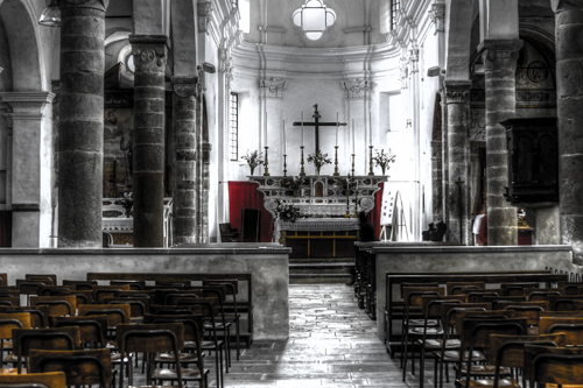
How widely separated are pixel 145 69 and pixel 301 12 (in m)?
20.2

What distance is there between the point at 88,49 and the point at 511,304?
7.53m

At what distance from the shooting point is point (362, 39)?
39.1 metres

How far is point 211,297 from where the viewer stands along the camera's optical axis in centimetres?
952

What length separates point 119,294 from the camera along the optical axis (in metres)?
9.53

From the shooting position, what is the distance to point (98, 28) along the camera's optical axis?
45.4ft

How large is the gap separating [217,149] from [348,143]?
7.13 metres

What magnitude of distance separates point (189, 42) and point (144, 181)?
23.8 feet

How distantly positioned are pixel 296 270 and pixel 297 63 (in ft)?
52.0

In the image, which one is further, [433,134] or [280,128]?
[280,128]

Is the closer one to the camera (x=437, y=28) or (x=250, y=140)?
(x=437, y=28)

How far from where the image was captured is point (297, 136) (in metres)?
38.4

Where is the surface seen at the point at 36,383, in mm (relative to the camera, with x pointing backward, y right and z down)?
(-4050, -1012, 753)

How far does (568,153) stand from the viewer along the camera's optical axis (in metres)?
13.9

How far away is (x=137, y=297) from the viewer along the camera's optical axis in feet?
30.4

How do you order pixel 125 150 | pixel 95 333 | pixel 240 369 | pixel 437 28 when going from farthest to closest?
pixel 125 150, pixel 437 28, pixel 240 369, pixel 95 333

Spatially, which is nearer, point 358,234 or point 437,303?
point 437,303

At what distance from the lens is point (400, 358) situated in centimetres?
1074

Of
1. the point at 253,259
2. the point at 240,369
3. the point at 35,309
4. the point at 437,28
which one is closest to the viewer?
the point at 35,309

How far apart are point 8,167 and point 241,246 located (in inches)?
562

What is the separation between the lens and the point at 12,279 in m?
13.5

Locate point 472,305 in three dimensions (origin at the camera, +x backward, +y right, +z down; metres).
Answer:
(-8.48, 1.54, 0.95)

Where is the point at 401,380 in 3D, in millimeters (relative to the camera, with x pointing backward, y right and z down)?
(-9151, 1005, 1691)
